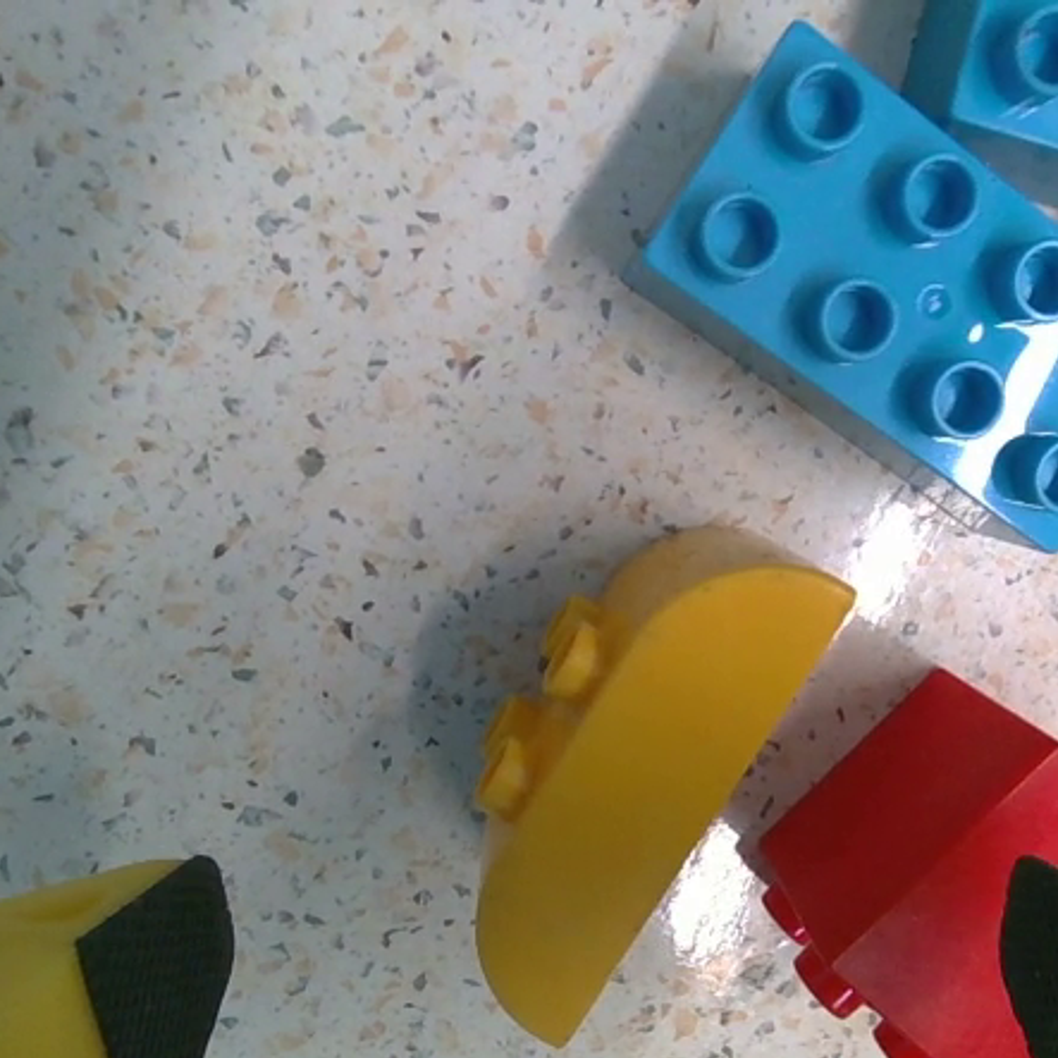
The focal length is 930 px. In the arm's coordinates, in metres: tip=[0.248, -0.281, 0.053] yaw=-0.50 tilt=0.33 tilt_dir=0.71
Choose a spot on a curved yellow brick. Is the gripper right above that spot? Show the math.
Curved yellow brick: pixel (650, 765)
Spot straight below the gripper: (605, 861)
Gap right in the image ≈ 0.005 m
Gap up in the image ≈ 0.011 m
Image right, in the arm's axes = (cos(yaw), sin(yaw)) = (cos(-0.50), sin(-0.50)) = (0.878, -0.479)
Image up, in the arm's axes = (-sin(yaw), cos(yaw)) = (0.479, 0.878)
Move = gap right * image right + gap up * image up = 0.005 * (0.878, -0.479) + 0.011 * (0.479, 0.878) = (0.010, 0.007) m
Target = tip + move = (0.248, -0.281) + (0.010, 0.007) = (0.258, -0.274) m
Length of the move = sqrt(0.010^2 + 0.007^2) = 0.012 m
Lined up (within 0.02 m)? 0.012 < 0.02, so yes
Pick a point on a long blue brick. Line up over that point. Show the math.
Long blue brick: pixel (915, 290)
Spot straight below the gripper: (605, 861)
Gap right in the image ≈ 0.038 m
Gap up in the image ≈ 0.063 m
Image right, in the arm's axes = (cos(yaw), sin(yaw)) = (cos(-0.50), sin(-0.50)) = (0.878, -0.479)
Image up, in the arm's axes = (-sin(yaw), cos(yaw)) = (0.479, 0.878)
Move = gap right * image right + gap up * image up = 0.038 * (0.878, -0.479) + 0.063 * (0.479, 0.878) = (0.064, 0.037) m
Target = tip + move = (0.248, -0.281) + (0.064, 0.037) = (0.312, -0.244) m
Length of the move = sqrt(0.064^2 + 0.037^2) = 0.074 m
Lined up already (within 0.02 m)? 0.074 >= 0.02, so no
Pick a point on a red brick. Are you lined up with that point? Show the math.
Red brick: pixel (939, 896)
Spot straight below the gripper: (605, 861)
Gap right in the image ≈ 0.042 m
Gap up in the image ≈ -0.009 m
Image right, in the arm's axes = (cos(yaw), sin(yaw)) = (cos(-0.50), sin(-0.50)) = (0.878, -0.479)
Image up, in the arm's axes = (-sin(yaw), cos(yaw)) = (0.479, 0.878)
Move = gap right * image right + gap up * image up = 0.042 * (0.878, -0.479) + (-0.009) * (0.479, 0.878) = (0.033, -0.028) m
Target = tip + move = (0.248, -0.281) + (0.033, -0.028) = (0.281, -0.309) m
Length of the move = sqrt(0.033^2 + (-0.028)^2) = 0.043 m
Lined up (within 0.02 m)? 0.043 >= 0.02, so no
